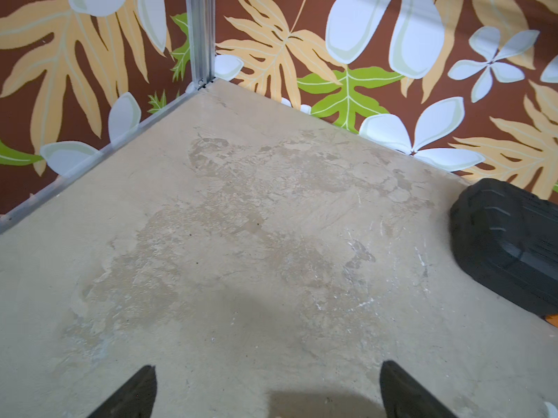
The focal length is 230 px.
pixel [262, 292] depth: 244 millimetres
range to pixel [465, 194]: 354 millimetres
farther target (pixel [58, 225], pixel [194, 143]): pixel [194, 143]
larger camera distance pixel [203, 179] or pixel [187, 106]: pixel [187, 106]
depth at pixel [120, 271]: 227 millimetres
Euclidean pixel [262, 292]–pixel [203, 179]: 162 millimetres
